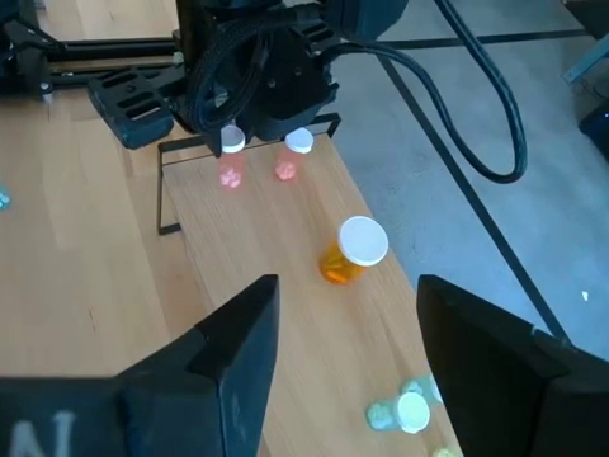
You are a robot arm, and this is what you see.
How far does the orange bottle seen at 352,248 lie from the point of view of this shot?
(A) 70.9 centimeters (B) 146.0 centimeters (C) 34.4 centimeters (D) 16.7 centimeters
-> C
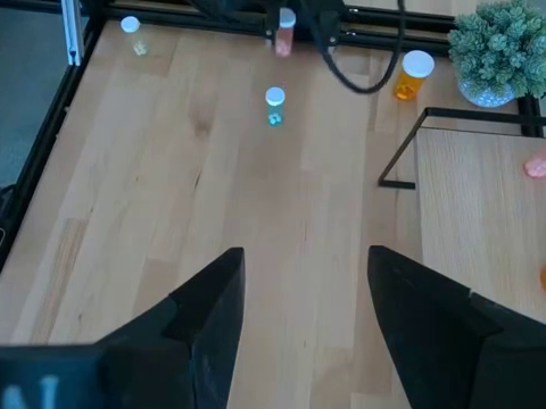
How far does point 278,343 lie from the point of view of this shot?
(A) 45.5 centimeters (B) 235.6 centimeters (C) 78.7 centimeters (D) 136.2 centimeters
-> A
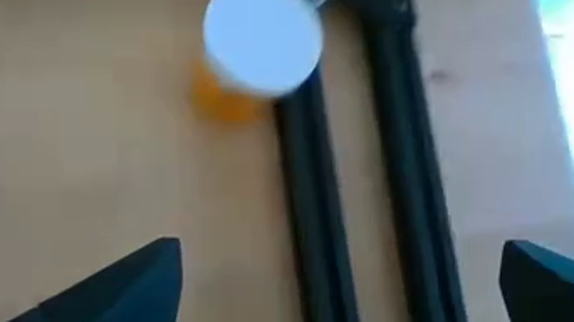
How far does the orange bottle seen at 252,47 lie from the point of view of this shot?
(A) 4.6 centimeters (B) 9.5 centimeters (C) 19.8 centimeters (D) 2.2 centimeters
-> C
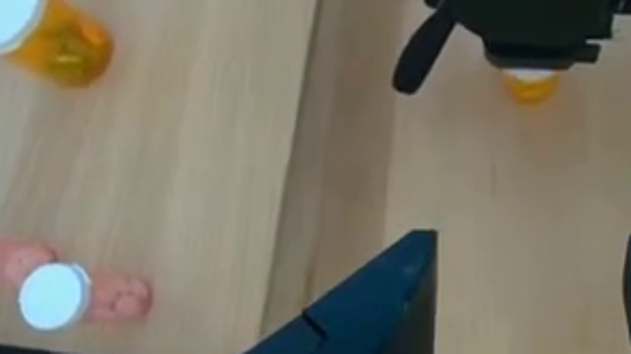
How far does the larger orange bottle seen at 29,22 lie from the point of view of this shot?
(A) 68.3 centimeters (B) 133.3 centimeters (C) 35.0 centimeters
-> C
